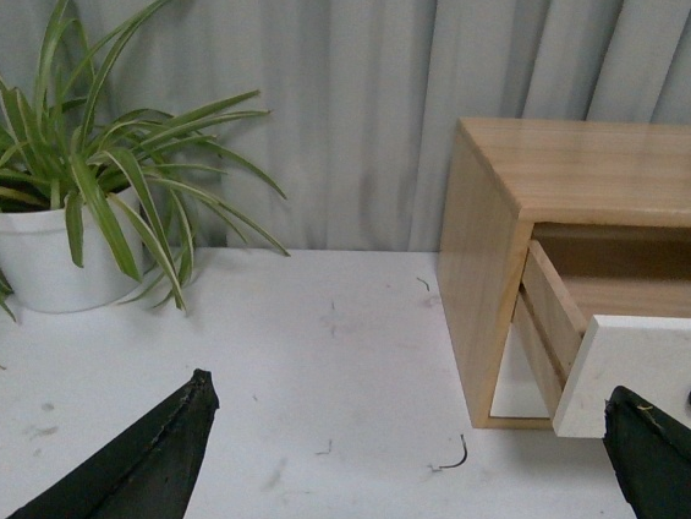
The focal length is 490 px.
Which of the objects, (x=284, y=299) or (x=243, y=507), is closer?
(x=243, y=507)

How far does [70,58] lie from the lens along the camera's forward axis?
57.1 cm

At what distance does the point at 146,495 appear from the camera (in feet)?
0.245

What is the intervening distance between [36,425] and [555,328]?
42.8cm

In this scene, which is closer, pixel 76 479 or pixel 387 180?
pixel 76 479

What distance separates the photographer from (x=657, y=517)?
81mm

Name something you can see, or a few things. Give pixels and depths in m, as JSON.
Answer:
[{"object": "white pot", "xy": [40, 260], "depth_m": 0.507}]

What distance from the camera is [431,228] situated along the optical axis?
2.230 ft

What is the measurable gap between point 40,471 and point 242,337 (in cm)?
21.5

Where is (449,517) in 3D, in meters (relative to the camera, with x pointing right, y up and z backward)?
(0.077, -0.190, -0.349)

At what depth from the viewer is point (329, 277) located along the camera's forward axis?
64.8cm

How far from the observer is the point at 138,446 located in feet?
0.249

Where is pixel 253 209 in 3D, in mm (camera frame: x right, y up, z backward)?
(-125, 67, -673)

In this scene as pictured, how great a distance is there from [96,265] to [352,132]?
0.332 m

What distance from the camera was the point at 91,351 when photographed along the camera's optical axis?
1.653 feet

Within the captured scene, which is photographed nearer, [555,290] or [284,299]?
[555,290]

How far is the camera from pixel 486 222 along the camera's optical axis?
40.1cm

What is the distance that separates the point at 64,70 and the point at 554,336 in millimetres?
595
